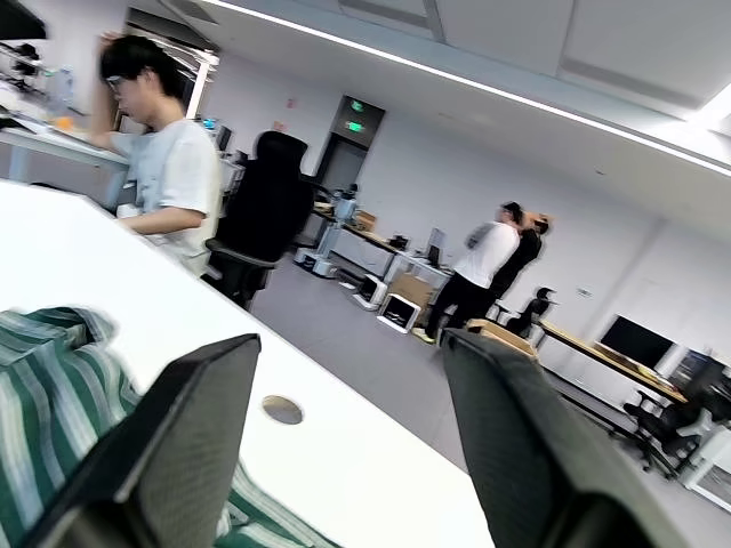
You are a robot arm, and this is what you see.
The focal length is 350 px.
Question: what depth is the surface at (198, 296) at
I need it in cm.
Answer: 54.9 cm

Question: depth of the surface at (160, 217)
I need it in cm.
Answer: 100.2 cm

Question: Give me the depth of the surface at (266, 411). I need it in cm.
Answer: 37.7 cm

Question: Which is farther out, the surface at (456, 332) or the surface at (88, 349)?
Answer: the surface at (88, 349)

Question: Determine whether the surface at (298, 405) is located at a distance greater than 20 cm from the camera. Yes or no?
Answer: yes

